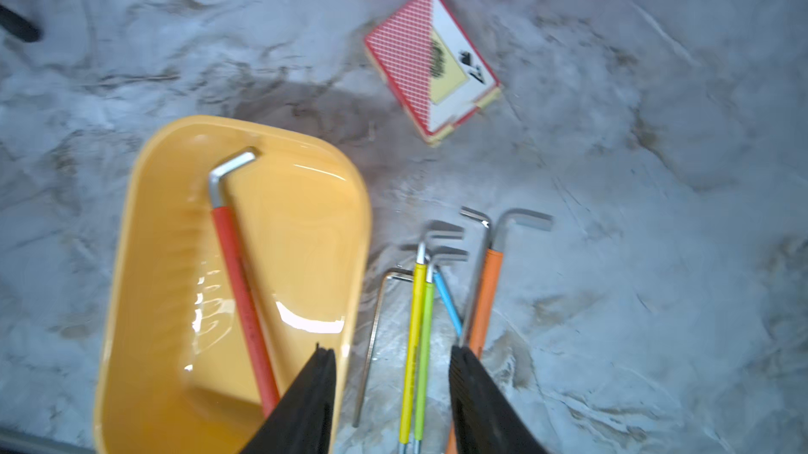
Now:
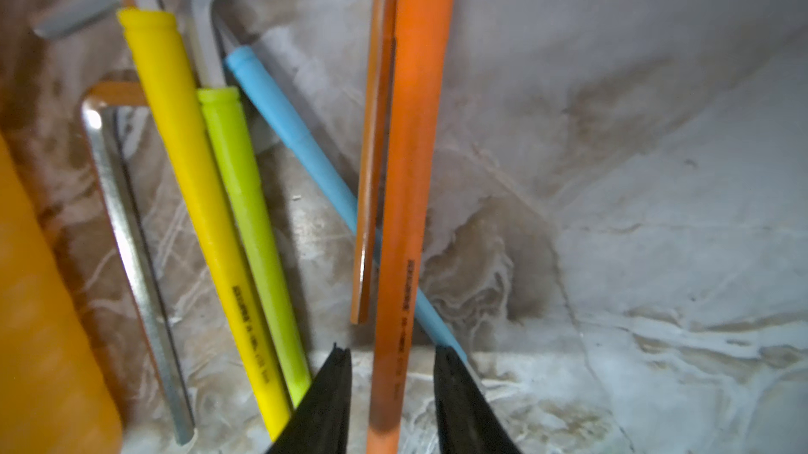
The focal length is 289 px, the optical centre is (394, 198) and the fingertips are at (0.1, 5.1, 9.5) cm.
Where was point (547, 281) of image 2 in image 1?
[528, 370]
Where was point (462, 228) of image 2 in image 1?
[496, 340]
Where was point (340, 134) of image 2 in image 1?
[458, 299]
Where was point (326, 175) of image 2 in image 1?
[453, 314]
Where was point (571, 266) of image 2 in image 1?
[538, 366]
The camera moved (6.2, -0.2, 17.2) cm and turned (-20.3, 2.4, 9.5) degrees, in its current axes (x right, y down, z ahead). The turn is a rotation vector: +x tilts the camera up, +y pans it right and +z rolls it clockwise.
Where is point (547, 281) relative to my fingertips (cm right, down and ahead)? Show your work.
Match in image 1: (528, 370)
Lens distortion: small, but non-square pixels can throw off triangulation
Depth by eye ≈ 9.2 cm
Right of the camera ≈ 4.9 cm
Down from the camera ≈ 2.5 cm
From the fingertips = (right, down, depth) - fingertips = (4.9, 2.5, 9.2) - (0.1, 5.1, 9.5) = (4.8, -2.6, -0.3) cm
Would the fingertips close on that exact spot? no
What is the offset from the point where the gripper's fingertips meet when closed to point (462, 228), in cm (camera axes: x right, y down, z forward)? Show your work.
Match in image 1: (496, 340)
Lens distortion: small
Corrected for the turn = (496, 340) rotated by (20.3, -2.4, -9.5) degrees = (486, 212)
Parallax in x = 486 - 462 = 24 px
Pixels from centre = 486 - 394 = 92 px
Depth = (focal length · move right - pixels from centre · move ahead) / parallax = (289 · 6.2 - 92 · 17.2) / 24 = (1791.8 - 1582.4) / 24 = 209.4 / 24 = 8.7 cm
Right of the camera = (x - centre x) · depth / focal length = (462 - 394) · 8.7 / 289 = 2.0 cm
Down from the camera = (y - centre y) · depth / focal length = (228 - 198) · 8.7 / 289 = 0.9 cm
From the fingertips = (right, down, depth) - fingertips = (2.0, 0.9, 8.7) - (0.1, 5.1, 9.5) = (1.9, -4.2, -0.8) cm
Would the fingertips close on that exact spot? no
